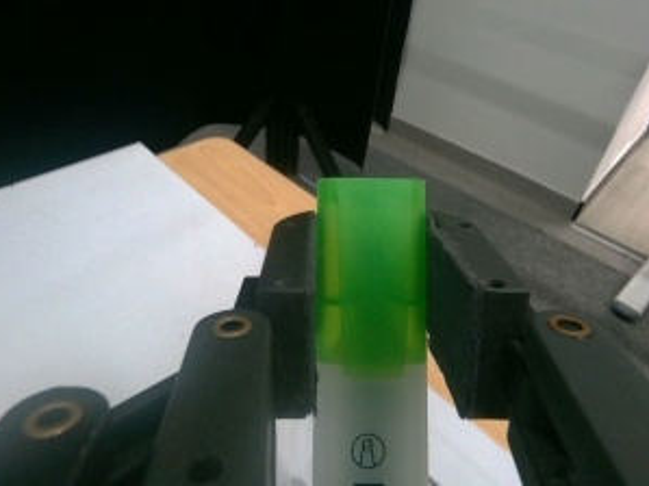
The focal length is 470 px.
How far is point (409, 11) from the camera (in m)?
1.589
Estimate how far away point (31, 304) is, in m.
0.320
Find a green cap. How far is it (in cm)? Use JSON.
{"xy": [370, 209], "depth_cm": 8.8}
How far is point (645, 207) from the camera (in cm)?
162.1
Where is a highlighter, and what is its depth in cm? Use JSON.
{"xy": [370, 293], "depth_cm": 8.6}
